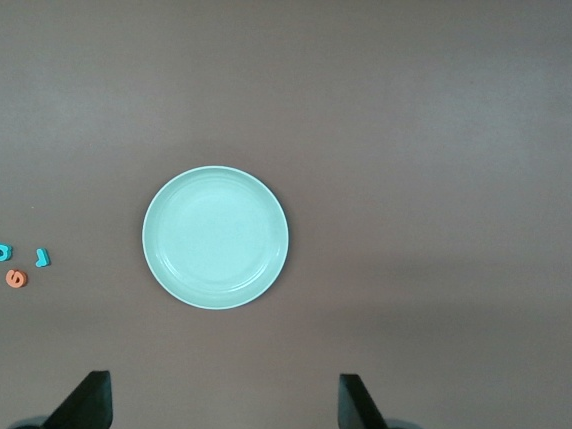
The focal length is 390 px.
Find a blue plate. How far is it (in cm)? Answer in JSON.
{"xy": [215, 225], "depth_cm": 54.6}
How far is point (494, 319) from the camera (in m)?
0.57
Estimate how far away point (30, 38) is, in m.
0.51
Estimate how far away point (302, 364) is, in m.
0.59
